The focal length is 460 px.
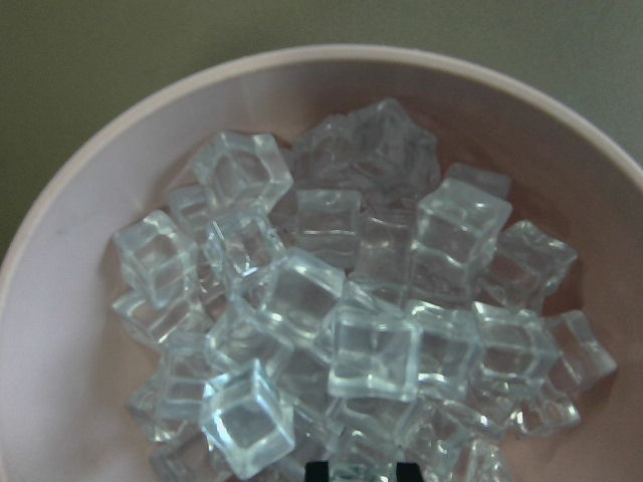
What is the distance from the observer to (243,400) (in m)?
0.135

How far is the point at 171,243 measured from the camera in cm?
16.0

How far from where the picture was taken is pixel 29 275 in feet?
0.421

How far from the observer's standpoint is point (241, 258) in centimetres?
15.6

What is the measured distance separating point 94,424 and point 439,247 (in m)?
0.136

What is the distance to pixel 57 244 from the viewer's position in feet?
0.435

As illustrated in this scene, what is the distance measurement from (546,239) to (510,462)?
0.093 m

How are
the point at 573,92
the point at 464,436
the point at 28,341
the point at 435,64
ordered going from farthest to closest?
1. the point at 573,92
2. the point at 464,436
3. the point at 28,341
4. the point at 435,64

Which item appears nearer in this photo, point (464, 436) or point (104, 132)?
point (104, 132)

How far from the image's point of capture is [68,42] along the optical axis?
0.210 m

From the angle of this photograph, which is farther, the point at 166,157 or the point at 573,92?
the point at 573,92

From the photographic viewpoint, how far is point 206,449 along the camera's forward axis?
18.4 centimetres

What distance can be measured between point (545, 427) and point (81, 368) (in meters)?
0.165

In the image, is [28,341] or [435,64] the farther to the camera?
[28,341]

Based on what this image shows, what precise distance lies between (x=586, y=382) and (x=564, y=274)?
3.7 centimetres

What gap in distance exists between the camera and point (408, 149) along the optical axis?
0.146m

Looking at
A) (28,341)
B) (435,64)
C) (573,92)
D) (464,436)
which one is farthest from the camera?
(573,92)

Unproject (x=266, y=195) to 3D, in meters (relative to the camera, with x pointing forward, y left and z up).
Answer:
(0.156, 0.019, 0.015)

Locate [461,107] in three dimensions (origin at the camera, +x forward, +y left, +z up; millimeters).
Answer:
(124, -37, 35)

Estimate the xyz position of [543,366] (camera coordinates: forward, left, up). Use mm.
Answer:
(150, -71, -41)

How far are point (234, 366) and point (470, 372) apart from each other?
79 millimetres

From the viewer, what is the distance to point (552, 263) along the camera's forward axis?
6.09 inches

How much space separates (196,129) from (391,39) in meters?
0.108
